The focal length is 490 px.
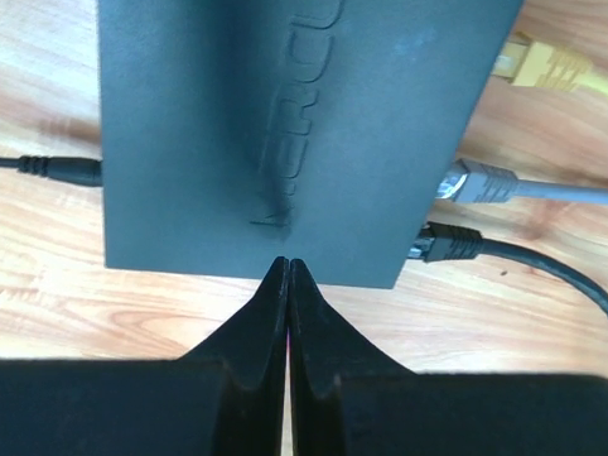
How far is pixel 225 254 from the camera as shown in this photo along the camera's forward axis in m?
0.16

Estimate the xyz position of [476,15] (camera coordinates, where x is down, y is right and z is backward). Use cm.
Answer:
(-5.1, 4.1, -11.6)

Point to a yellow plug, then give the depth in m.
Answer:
(536,63), 0.136 m

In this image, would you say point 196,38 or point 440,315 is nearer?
point 196,38

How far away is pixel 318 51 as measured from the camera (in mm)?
118

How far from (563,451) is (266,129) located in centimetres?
11.1

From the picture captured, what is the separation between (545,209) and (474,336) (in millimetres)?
81

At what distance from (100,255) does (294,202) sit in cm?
8.6

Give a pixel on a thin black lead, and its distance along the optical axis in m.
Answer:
(58, 166), 0.147 m

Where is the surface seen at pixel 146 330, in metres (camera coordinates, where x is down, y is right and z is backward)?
(0.045, -0.069, -0.218)

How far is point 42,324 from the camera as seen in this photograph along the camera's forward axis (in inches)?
8.17

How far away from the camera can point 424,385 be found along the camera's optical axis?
0.03 metres

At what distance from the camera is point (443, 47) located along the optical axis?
0.12 metres

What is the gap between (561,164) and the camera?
183mm

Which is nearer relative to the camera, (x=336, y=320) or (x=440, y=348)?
(x=336, y=320)

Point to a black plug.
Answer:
[448, 243]

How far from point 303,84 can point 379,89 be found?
0.02 metres

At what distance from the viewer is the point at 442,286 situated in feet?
0.72

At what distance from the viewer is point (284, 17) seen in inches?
4.42

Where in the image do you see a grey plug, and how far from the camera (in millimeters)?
[479,183], 164 millimeters

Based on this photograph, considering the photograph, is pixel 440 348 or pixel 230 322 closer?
pixel 230 322
